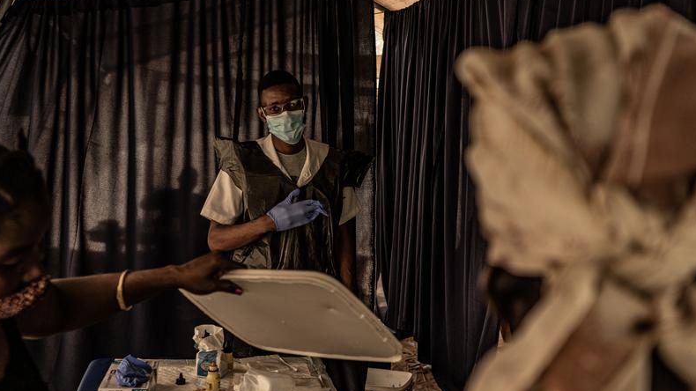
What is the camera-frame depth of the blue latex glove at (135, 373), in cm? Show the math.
Edges: (116, 371), (153, 371)
Real size parallel to the image plane ≈ 14.0 cm
Size in the image = 153 - 116 = 37 px
Focal length ≈ 600 px
Depth = focal length · real size / size in the image = 600 · 14.0 / 37 = 227.0 cm
